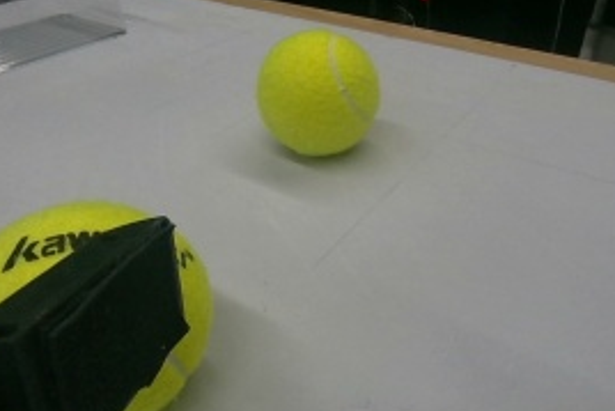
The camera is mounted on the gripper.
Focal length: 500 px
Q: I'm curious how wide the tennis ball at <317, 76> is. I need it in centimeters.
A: I'd estimate 6.1 cm.
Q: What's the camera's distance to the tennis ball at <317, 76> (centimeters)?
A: Around 23.7 cm.
